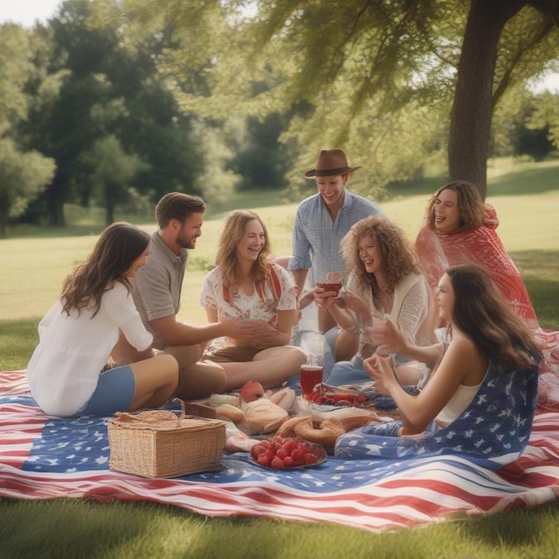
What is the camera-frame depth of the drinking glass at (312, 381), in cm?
505.1
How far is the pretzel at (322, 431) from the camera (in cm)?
482.4
